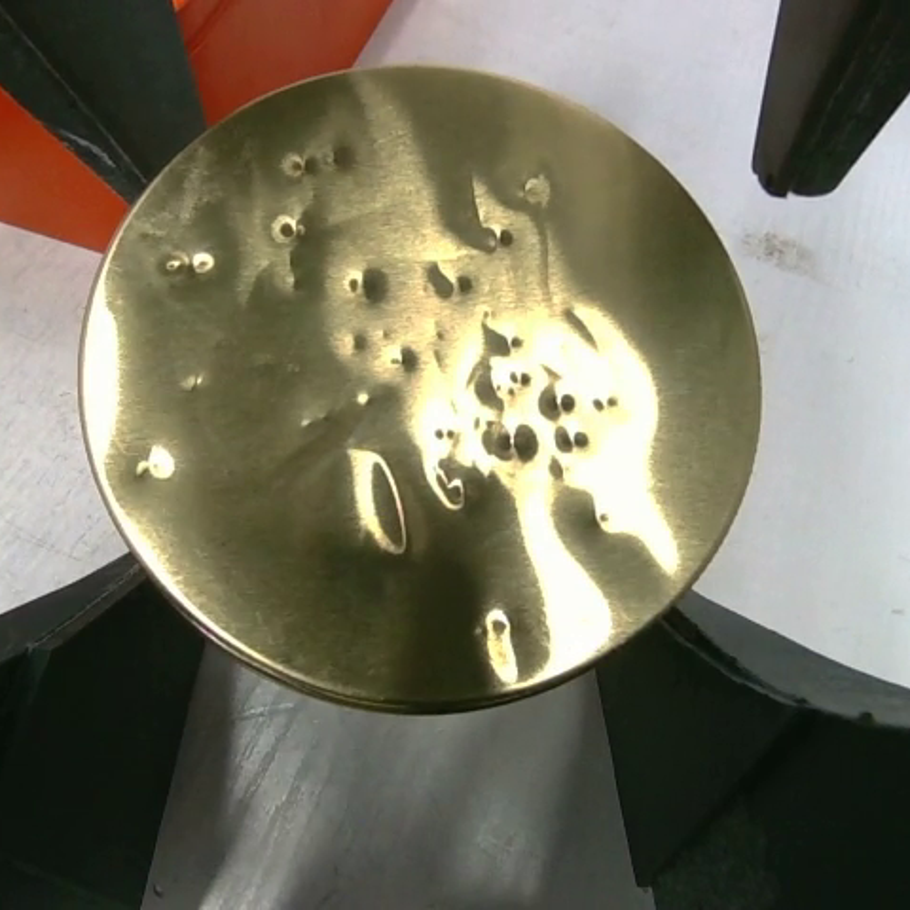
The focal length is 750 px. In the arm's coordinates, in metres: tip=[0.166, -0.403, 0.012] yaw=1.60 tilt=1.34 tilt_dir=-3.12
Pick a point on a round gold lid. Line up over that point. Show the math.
Round gold lid: pixel (419, 359)
Where the gripper would land: (397, 549)
Offset right in the image ≈ 0.003 m
Offset up in the image ≈ -0.001 m
Image right, in the arm's axes = (cos(yaw), sin(yaw)) = (cos(1.60), sin(1.60)) = (-0.029, 1.000)
Image up, in the arm's axes = (-sin(yaw), cos(yaw)) = (-1.000, -0.029)
Move = offset right × image right + offset up × image up = 0.003 × (-0.029, 1.000) + (-0.001) × (-1.000, -0.029) = (0.001, 0.003) m
New position = tip + move = (0.166, -0.403) + (0.001, 0.003) = (0.167, -0.400) m
Distance to move = √(0.001² + 0.003²) = 0.003 m
Lined up before the move (within 0.02 m)? 0.003 < 0.02, so yes
